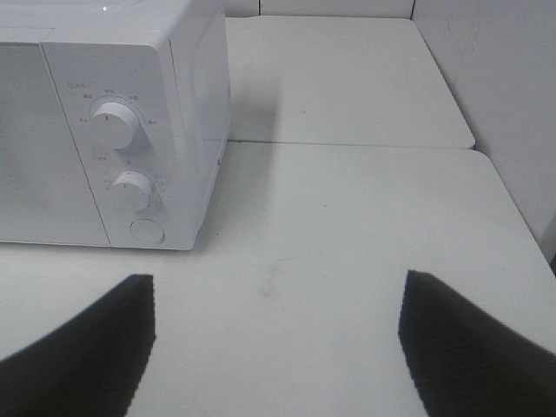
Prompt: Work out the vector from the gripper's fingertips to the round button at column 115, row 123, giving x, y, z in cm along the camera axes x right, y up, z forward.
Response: (-13.6, 8.8, 24.4)

